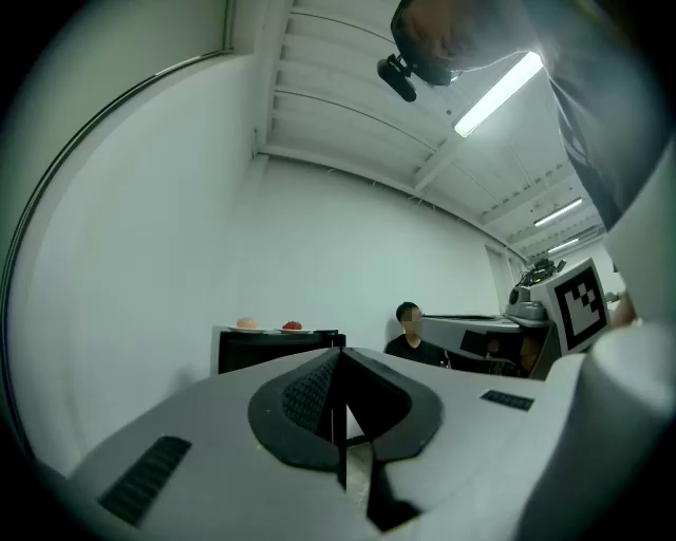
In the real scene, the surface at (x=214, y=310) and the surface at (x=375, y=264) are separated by 54.4 in, point to point.
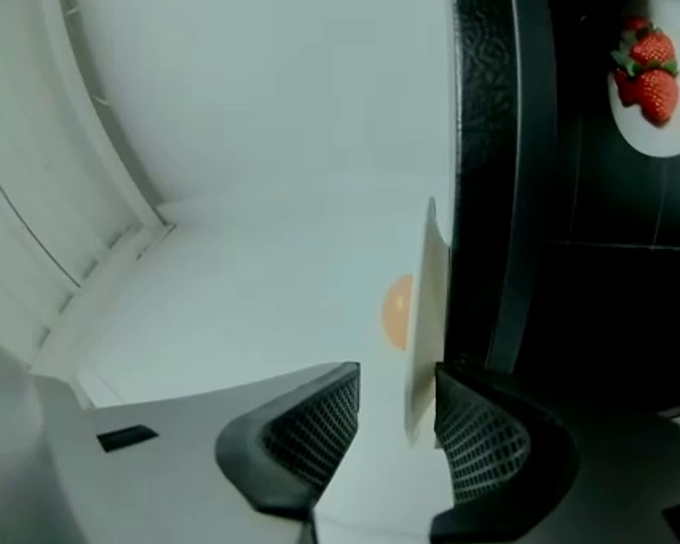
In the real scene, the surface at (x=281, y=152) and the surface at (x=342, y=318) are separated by 26.4 in, point to point.
